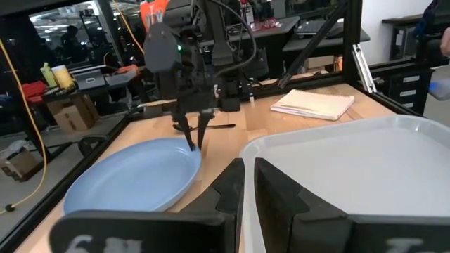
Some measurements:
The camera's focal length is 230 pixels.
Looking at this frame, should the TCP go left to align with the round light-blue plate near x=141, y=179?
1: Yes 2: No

1

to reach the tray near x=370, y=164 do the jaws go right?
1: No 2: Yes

2

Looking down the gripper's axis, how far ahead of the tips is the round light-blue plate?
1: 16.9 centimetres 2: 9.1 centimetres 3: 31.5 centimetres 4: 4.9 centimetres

3

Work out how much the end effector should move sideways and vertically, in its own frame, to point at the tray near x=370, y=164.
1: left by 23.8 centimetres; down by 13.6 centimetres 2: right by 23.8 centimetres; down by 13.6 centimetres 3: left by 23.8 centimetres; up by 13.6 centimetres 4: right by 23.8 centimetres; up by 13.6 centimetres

2

